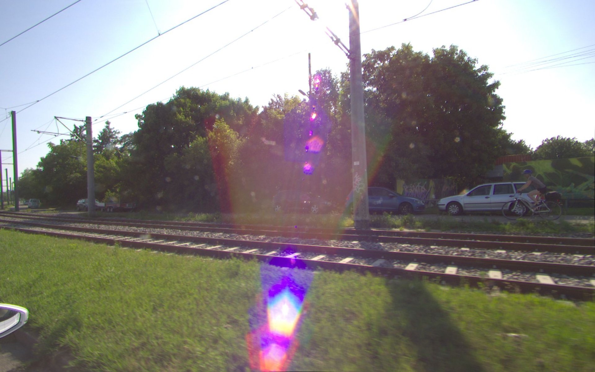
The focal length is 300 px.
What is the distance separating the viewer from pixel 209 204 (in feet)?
84.6

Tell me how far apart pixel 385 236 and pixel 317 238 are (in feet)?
7.19

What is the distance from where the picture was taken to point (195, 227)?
13884 millimetres

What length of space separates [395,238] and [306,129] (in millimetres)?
12638

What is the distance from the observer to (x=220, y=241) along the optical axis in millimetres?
8661

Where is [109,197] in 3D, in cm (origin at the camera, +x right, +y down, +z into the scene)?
(-2296, 72, 3709)

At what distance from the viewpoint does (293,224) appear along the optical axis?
12.3m

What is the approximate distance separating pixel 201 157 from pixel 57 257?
18.0 meters

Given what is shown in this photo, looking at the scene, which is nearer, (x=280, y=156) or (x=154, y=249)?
(x=154, y=249)

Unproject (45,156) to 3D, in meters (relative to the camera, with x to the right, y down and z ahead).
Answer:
(-40.07, -5.35, 48.25)

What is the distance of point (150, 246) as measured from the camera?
7942 millimetres

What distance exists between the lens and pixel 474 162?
2963cm

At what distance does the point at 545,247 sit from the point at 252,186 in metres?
18.5

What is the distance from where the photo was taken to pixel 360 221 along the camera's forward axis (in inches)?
425

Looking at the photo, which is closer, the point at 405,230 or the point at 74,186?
the point at 405,230

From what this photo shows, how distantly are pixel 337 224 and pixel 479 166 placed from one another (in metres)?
24.4

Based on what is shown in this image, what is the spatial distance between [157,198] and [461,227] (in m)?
27.8

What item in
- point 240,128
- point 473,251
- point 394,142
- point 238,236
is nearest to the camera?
point 473,251

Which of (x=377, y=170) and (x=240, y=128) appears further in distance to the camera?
(x=240, y=128)

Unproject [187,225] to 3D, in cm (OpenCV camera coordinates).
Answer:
(-531, 156, 1459)

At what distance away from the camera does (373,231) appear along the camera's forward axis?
9603 millimetres

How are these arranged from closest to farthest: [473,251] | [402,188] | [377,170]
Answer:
1. [473,251]
2. [377,170]
3. [402,188]

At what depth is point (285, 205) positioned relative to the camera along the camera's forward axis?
18.7m
